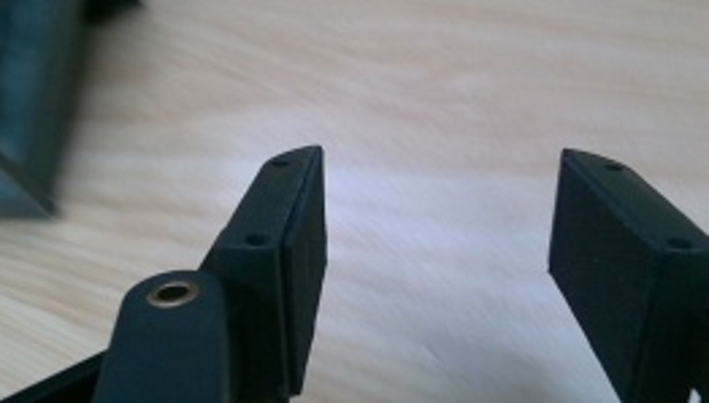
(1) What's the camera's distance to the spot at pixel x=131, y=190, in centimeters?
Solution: 17.3
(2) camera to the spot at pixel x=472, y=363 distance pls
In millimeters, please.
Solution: 132
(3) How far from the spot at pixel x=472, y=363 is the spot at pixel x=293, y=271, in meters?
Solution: 0.069
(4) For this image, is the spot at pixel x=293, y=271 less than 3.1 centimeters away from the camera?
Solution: No.
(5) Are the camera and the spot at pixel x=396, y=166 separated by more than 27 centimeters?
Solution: No.
